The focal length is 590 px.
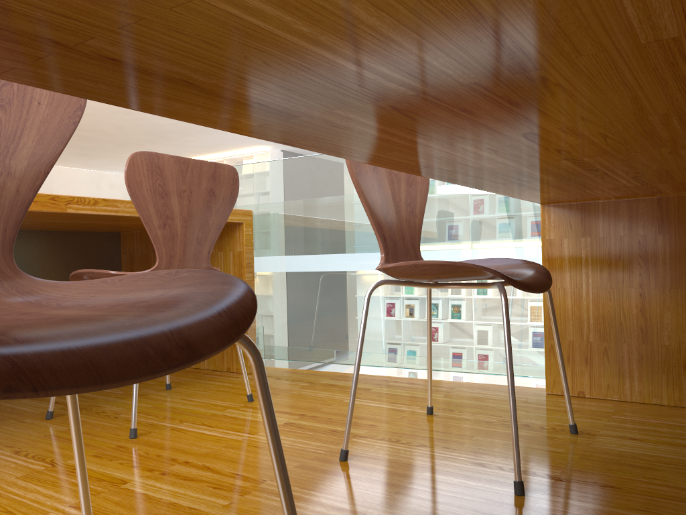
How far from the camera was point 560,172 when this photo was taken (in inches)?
42.6

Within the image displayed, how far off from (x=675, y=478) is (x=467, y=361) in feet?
2.86

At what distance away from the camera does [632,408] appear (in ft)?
5.12

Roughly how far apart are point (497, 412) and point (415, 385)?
40cm

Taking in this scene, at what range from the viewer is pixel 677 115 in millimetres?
654

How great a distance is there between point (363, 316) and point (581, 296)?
777mm

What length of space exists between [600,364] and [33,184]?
4.95 ft

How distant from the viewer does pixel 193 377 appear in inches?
84.4

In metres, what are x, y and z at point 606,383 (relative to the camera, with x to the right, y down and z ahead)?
(0.73, 0.35, 1.65)

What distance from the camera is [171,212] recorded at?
154cm

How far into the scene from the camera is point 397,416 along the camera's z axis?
1.54 meters

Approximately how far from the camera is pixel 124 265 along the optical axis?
257 cm

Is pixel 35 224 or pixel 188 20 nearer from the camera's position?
pixel 188 20

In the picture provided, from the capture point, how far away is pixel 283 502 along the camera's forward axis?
527mm

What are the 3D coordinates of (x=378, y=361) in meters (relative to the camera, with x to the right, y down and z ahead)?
(0.12, 0.36, 2.07)

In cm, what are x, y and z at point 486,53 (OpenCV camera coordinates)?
(11, -15, 44)

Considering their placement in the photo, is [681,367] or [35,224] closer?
[681,367]

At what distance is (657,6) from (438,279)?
2.74 ft

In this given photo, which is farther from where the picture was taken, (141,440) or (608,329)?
(608,329)

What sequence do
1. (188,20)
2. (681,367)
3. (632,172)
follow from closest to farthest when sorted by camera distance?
1. (188,20)
2. (632,172)
3. (681,367)

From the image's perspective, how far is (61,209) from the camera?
1.59 metres

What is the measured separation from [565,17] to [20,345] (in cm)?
39

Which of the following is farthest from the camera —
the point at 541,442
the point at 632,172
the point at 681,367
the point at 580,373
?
the point at 580,373
